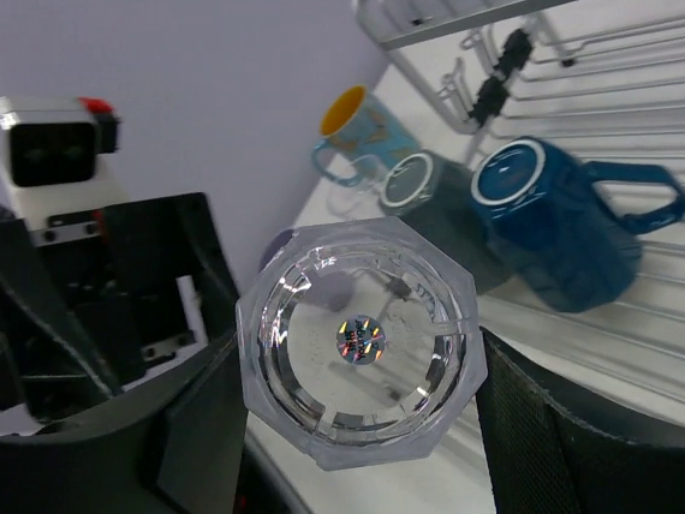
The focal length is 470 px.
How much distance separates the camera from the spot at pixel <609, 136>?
The range from the camera to the spot at pixel <609, 136> is 43.0 centimetres.
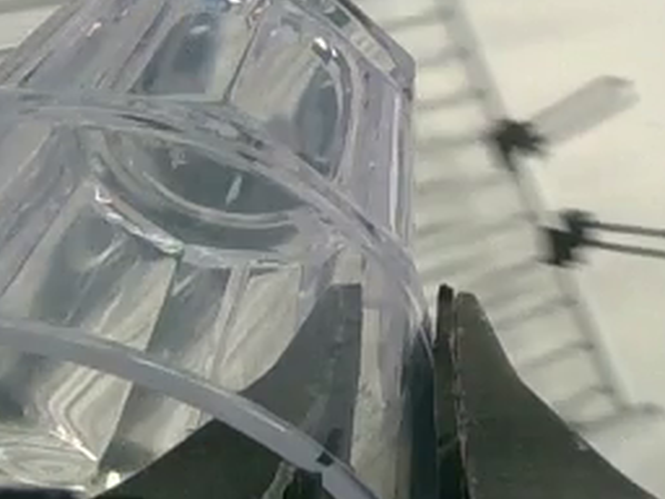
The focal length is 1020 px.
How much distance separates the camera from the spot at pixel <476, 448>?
The range from the camera to the spot at pixel <476, 448> is 9.0 centimetres.
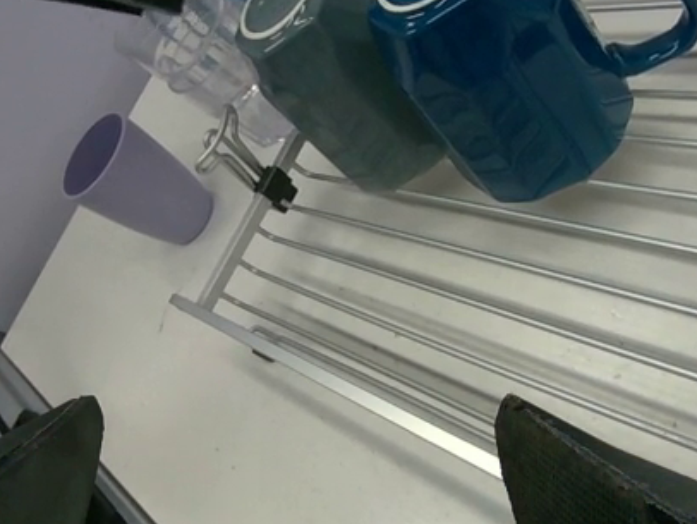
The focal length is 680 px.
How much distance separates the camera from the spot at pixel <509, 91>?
The range from the camera to the spot at pixel <509, 91> is 27.2 centimetres.
